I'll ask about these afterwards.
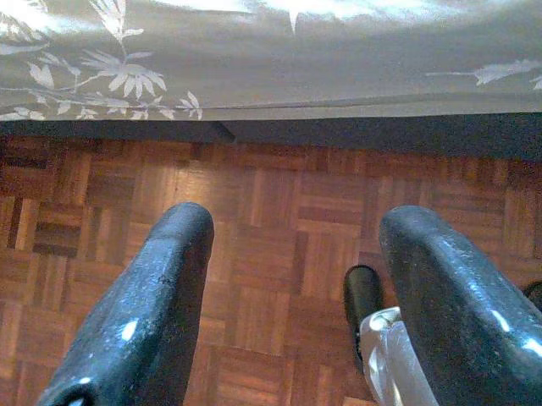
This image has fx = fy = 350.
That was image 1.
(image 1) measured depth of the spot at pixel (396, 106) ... 404 mm
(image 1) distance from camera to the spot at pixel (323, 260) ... 685 mm
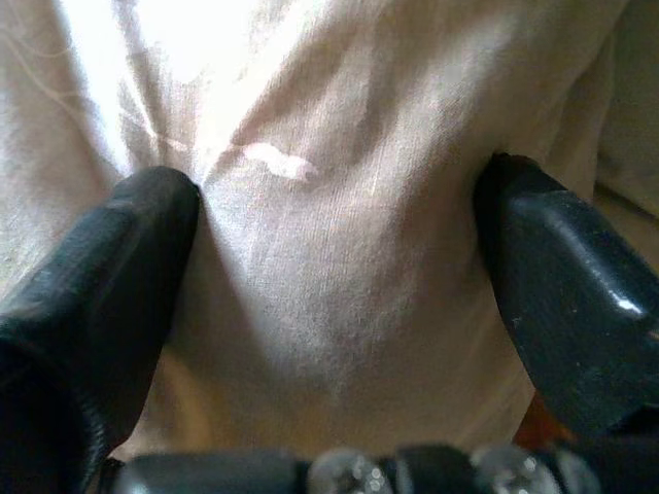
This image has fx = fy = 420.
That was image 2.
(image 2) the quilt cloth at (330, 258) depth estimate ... 77 mm
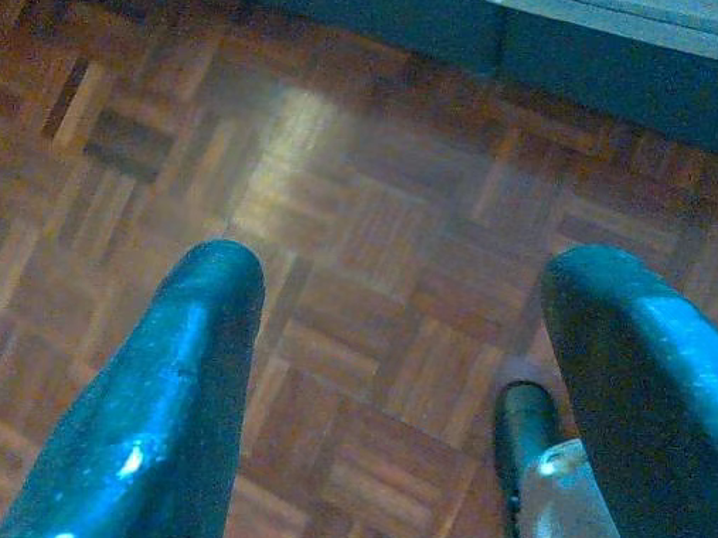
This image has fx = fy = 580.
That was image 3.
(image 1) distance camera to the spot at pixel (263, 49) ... 349 mm
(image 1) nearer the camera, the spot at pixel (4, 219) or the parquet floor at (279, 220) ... the parquet floor at (279, 220)
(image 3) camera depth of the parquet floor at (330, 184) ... 724 mm
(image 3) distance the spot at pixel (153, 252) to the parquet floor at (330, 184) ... 254 mm
